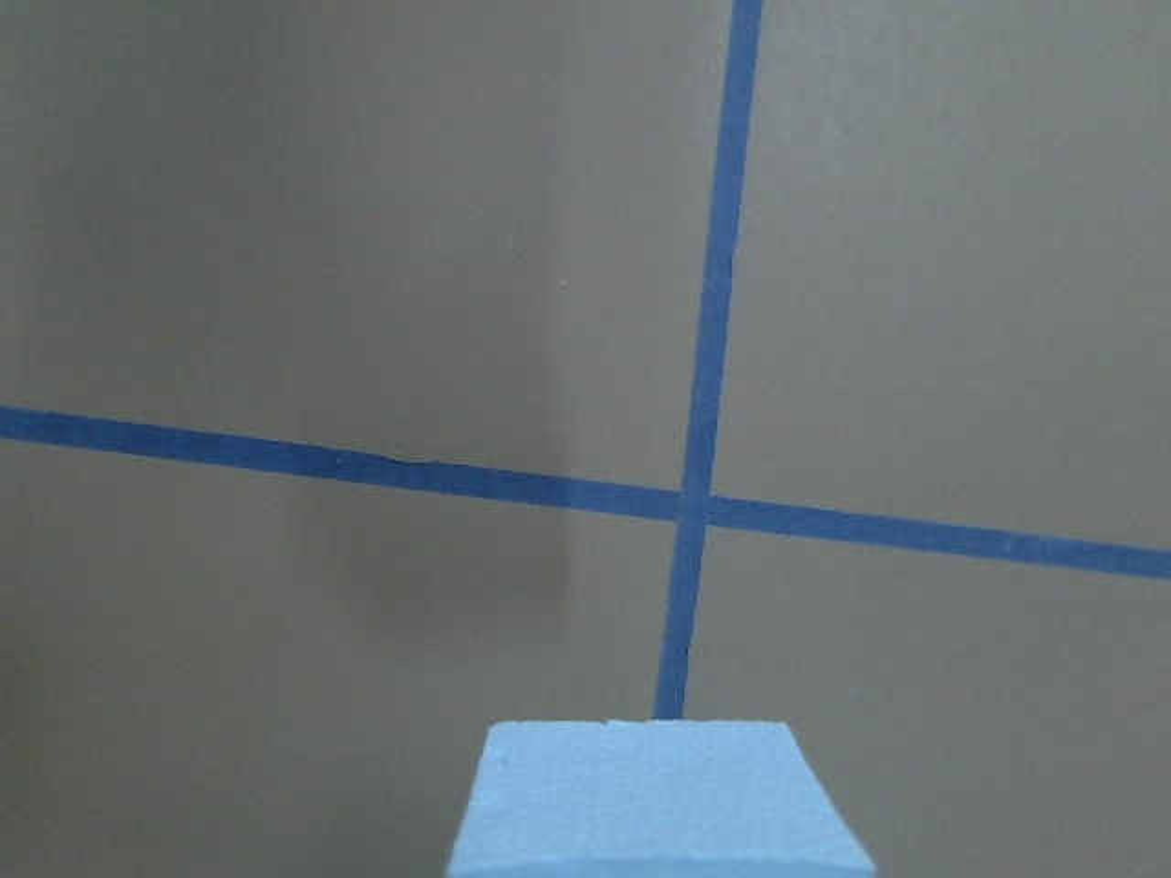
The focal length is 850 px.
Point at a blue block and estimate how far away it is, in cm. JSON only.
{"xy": [738, 827], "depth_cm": 11.9}
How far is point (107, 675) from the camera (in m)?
0.245
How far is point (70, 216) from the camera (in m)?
0.245
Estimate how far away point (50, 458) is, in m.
0.245
